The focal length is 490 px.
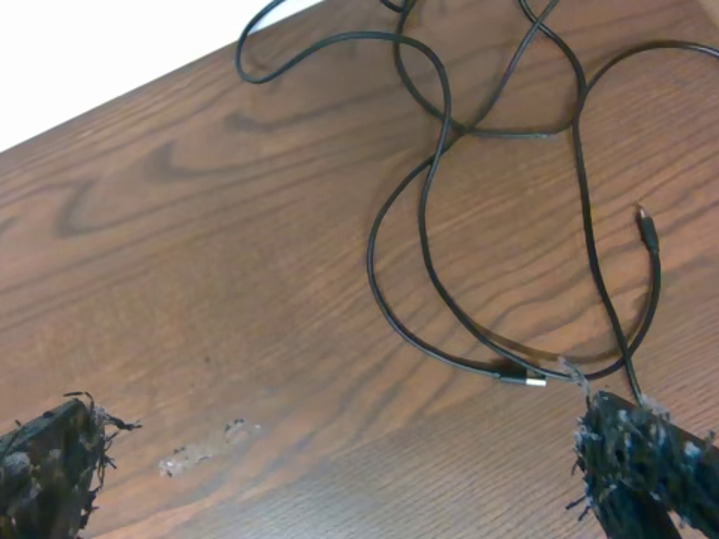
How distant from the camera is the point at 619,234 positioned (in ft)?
1.239

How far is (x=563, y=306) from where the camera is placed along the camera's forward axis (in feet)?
1.208

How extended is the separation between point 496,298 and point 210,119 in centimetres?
27.7

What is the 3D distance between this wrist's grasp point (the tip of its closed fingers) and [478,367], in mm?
285

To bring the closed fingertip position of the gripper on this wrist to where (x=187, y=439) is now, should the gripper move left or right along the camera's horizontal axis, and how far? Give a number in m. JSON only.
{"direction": "left", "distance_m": 0.123}

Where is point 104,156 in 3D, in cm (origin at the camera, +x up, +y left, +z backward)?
(9.8, 22.1, -40.5)

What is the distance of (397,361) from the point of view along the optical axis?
14.33 inches

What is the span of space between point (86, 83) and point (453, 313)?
34.7cm

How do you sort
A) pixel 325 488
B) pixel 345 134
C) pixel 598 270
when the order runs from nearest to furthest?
1. pixel 325 488
2. pixel 598 270
3. pixel 345 134

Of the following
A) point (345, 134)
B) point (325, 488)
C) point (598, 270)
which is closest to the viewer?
point (325, 488)

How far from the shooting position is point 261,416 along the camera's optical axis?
35.9cm

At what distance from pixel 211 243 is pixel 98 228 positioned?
100mm

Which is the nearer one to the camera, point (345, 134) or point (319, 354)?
point (319, 354)

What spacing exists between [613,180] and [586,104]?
2.63 inches

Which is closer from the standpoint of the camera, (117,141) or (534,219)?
(534,219)

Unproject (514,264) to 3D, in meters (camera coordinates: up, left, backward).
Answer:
(0.004, -0.117, -0.375)

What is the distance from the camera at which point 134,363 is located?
14.55 inches

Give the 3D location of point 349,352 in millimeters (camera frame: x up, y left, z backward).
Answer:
(-62, 8, -367)

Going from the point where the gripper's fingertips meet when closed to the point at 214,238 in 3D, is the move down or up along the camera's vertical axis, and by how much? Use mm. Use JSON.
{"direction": "up", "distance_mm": 59}

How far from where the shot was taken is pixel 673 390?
0.355m

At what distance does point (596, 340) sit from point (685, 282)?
0.260 feet

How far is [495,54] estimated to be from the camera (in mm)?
410

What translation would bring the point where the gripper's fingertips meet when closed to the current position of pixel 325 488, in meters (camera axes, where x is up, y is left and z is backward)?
(-0.123, 0.018, -0.253)

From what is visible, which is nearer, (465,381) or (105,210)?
(465,381)

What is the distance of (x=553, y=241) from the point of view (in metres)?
0.378

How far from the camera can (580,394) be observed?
1.167 feet
